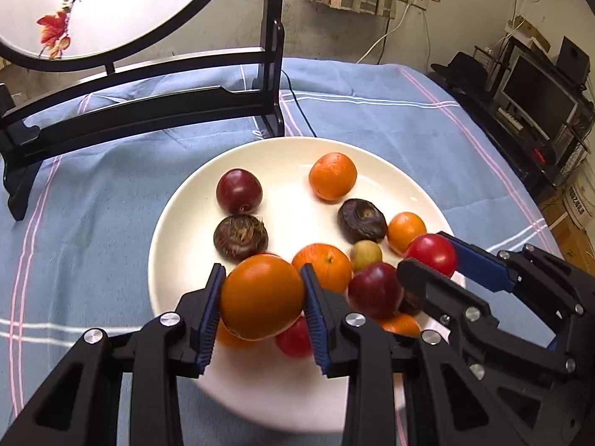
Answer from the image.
the orange fruit at 333,175 width (real)	4.6 cm
which farther the white plate at 275,390 or the orange fruit at 333,175	the orange fruit
the yellow-green fruit at 366,252 depth value	18.5 cm
estimated depth of the red fruit at 375,290	15.3 cm
